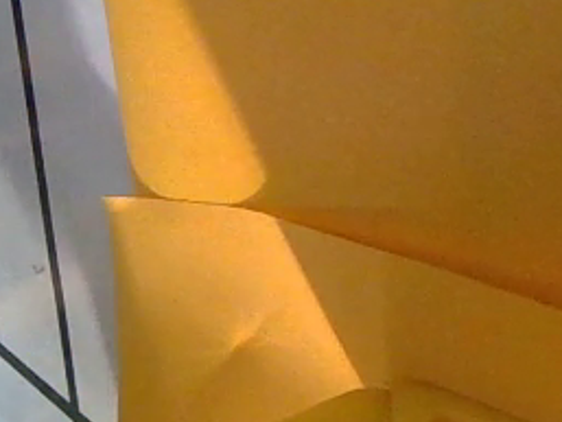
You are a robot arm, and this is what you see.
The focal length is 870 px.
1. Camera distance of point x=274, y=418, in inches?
4.7 in.
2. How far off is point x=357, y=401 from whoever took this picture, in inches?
3.5 in.
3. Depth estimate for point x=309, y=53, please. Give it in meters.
0.094 m.
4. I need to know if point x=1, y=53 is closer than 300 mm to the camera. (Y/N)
Y.
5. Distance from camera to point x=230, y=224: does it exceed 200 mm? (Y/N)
N.
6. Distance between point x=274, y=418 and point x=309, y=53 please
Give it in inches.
2.0 in.
